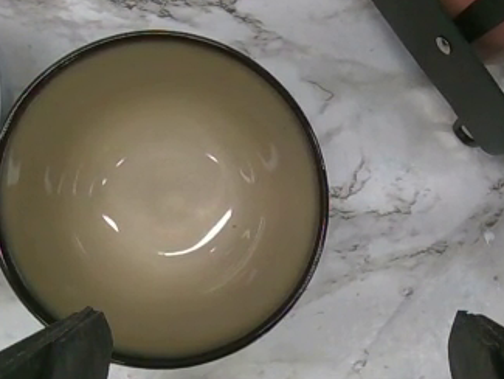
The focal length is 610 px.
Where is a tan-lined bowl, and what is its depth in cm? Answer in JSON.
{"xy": [157, 185], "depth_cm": 27.5}
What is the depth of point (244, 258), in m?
0.268
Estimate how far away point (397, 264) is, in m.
0.310
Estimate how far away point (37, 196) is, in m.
0.230
